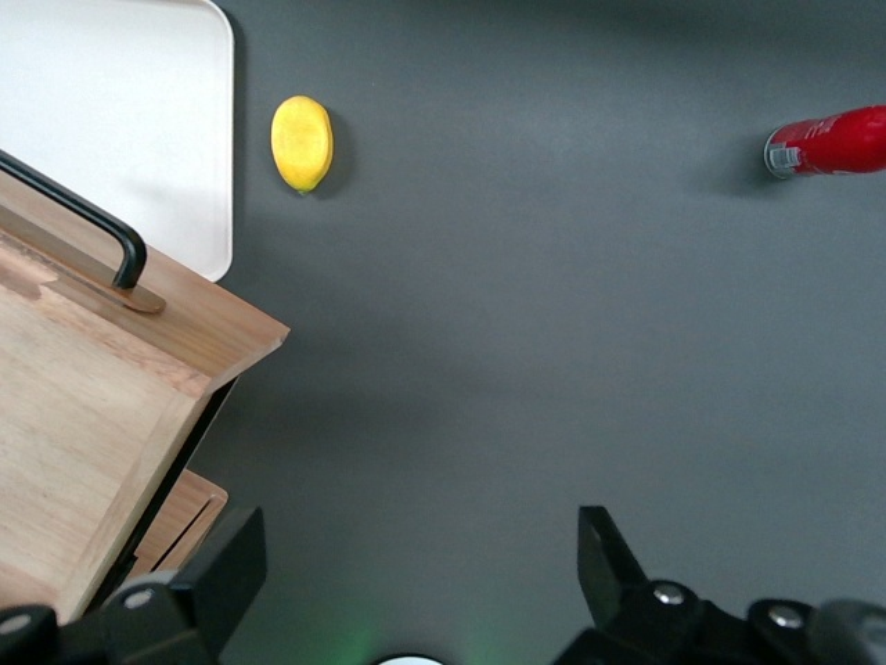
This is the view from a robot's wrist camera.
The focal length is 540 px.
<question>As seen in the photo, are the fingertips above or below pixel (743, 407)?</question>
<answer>below</answer>
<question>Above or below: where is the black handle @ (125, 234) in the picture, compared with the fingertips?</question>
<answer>above</answer>
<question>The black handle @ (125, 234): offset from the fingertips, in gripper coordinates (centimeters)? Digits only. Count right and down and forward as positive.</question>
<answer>[-16.6, -8.9, 14.2]</answer>
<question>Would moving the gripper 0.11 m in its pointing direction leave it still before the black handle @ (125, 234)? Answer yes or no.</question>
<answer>yes</answer>
